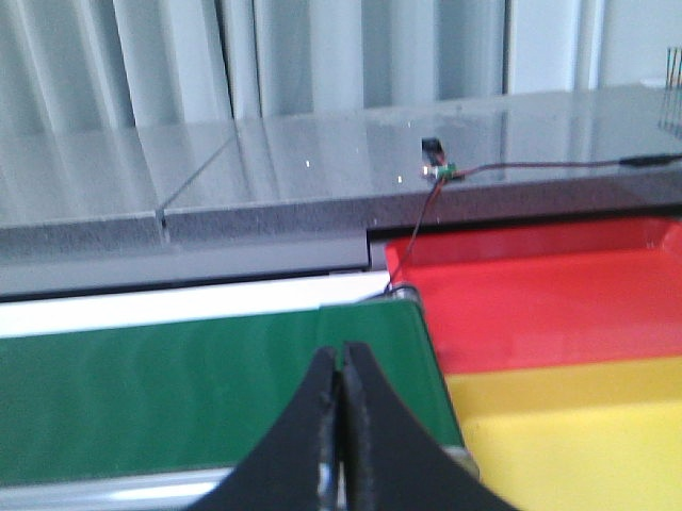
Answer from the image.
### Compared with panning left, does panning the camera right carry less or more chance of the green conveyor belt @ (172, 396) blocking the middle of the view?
Less.

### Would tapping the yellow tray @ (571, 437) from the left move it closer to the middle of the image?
No.

